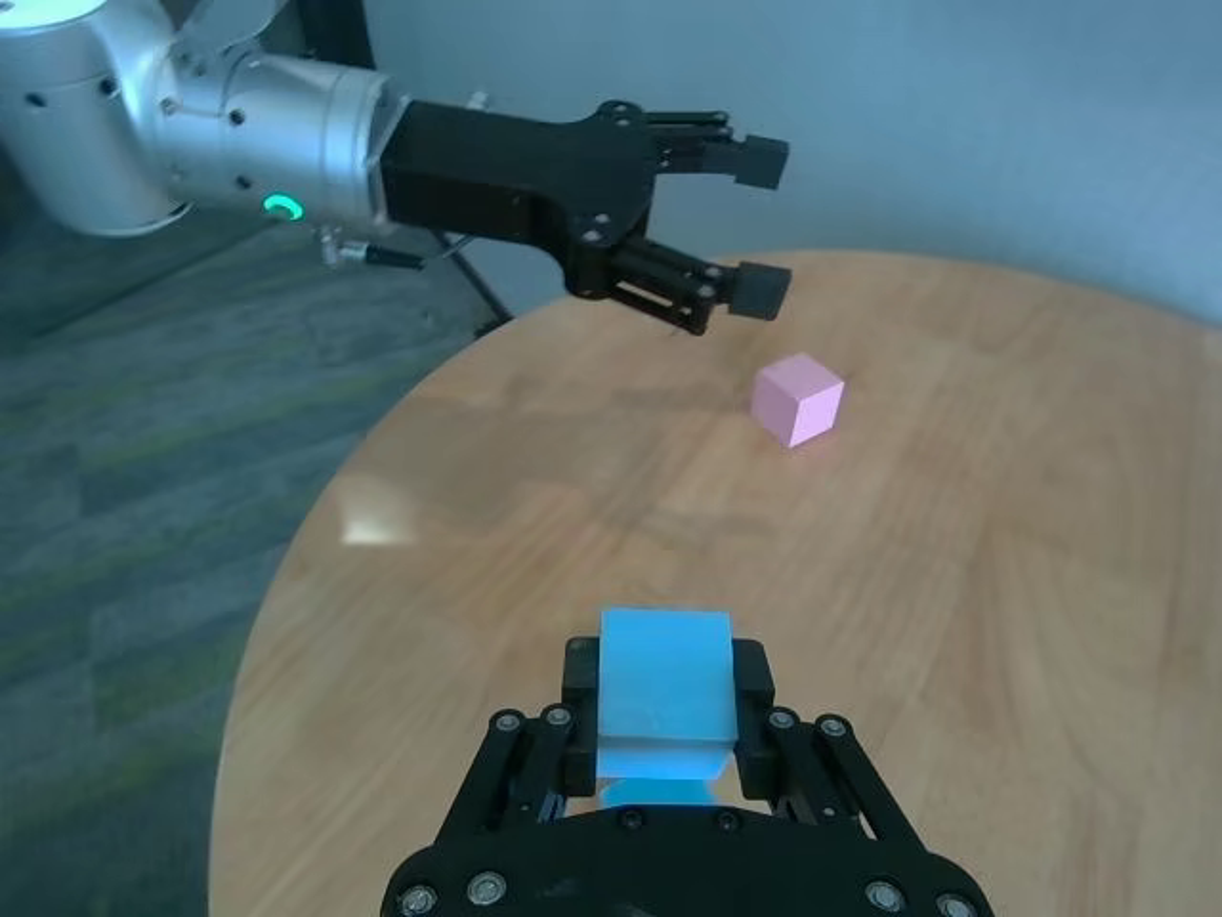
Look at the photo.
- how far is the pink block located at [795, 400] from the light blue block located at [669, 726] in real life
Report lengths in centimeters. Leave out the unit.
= 23.4
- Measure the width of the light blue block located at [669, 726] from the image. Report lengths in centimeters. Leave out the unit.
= 2.8
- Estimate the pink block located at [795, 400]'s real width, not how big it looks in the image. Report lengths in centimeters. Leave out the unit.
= 4.6
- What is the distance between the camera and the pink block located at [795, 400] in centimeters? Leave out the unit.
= 35.8
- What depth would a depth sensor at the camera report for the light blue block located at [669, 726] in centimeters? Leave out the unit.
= 15.2
